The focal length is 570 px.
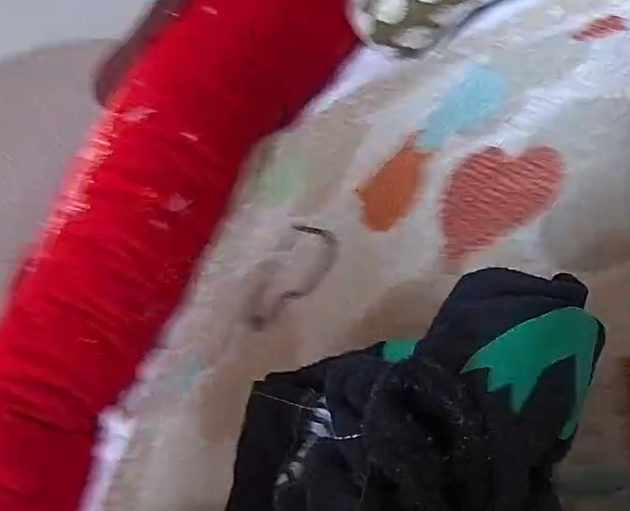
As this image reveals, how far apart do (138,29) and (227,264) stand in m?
0.555

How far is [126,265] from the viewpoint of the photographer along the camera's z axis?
0.618 m

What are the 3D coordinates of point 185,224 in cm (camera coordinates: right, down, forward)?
(-15.2, -3.8, 65.7)

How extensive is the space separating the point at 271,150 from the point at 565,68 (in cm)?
44.9

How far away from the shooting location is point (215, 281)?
2.033ft

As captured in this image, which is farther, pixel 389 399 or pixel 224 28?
pixel 224 28

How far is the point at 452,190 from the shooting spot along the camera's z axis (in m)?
0.356

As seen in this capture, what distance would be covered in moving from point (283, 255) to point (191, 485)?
218 millimetres

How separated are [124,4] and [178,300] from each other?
1586 mm

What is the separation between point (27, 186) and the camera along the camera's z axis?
1.490 metres

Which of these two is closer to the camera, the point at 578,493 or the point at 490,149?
the point at 578,493

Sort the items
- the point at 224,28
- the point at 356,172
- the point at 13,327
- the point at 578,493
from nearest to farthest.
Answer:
the point at 578,493 → the point at 356,172 → the point at 13,327 → the point at 224,28

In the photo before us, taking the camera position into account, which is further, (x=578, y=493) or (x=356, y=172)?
(x=356, y=172)

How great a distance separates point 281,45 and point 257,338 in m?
0.453

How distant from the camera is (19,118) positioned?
4.944 ft

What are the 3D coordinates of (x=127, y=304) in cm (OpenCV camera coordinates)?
(-21.2, 4.9, 61.9)

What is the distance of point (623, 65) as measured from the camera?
0.993ft

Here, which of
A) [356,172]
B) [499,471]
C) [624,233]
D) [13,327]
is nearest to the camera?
[499,471]

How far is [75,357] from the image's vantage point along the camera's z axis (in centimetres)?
58.5

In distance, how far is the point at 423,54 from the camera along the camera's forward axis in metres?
0.585

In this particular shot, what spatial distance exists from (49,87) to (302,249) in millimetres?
1474

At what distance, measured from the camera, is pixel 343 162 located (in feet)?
1.802

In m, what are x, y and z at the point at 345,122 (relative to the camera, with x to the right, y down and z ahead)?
(0.029, -0.144, 0.607)
